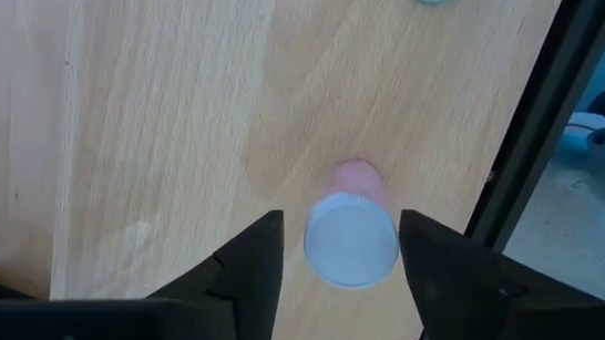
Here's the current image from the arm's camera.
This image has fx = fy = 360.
(1) Point (239, 199) closer than 20cm to the lens? Return a boolean.
Solution: True
(2) Can you estimate how far point (73, 79) is from point (547, 311) (cm)?
Solution: Approximately 19.7cm.
(3) Tell me the distance from the camera to point (547, 311). I need it in cm.
Solution: It's about 4.8cm away.
(4) Guess how far point (73, 79) is from the lens. I need it in cm.
Solution: Somewhere near 16.9cm.
